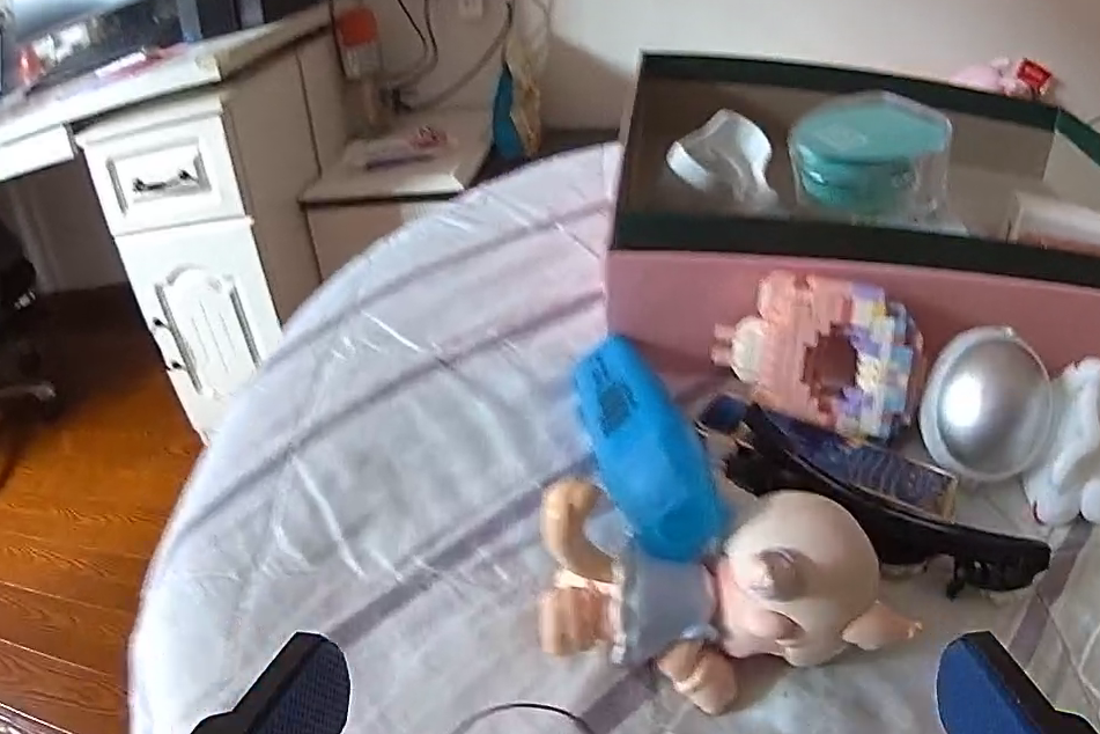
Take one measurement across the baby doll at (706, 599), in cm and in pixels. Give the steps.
Actual span ≈ 7.5 cm
Endpoints: (549, 591), (893, 610)
Span in pixels = √((893 - 549)² + (610 - 591)²) = 345 px
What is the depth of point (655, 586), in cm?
14.7
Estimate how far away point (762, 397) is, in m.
0.215
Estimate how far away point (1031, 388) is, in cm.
18.4
